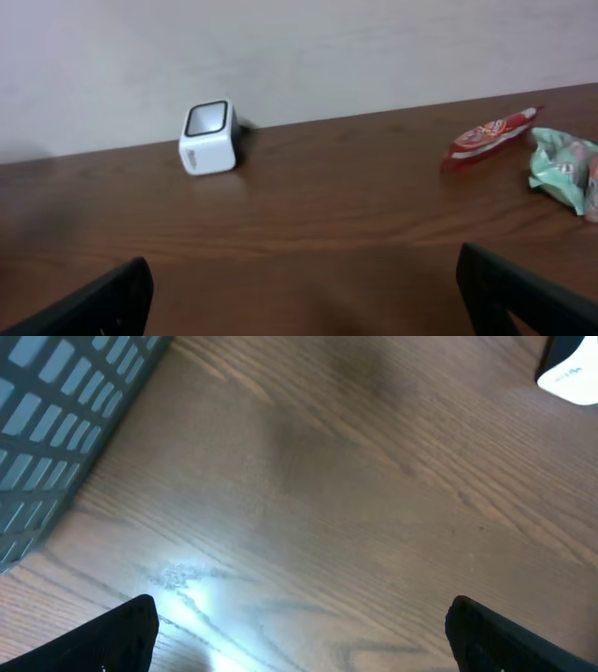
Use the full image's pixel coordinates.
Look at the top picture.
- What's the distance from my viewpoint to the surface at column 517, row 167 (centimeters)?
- 37.8 centimeters
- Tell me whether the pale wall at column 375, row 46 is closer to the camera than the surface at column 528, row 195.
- No
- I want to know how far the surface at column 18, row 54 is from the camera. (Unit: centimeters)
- 59.0 centimeters
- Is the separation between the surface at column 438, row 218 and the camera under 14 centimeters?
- No
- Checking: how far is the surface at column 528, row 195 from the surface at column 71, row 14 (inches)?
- 30.0 inches
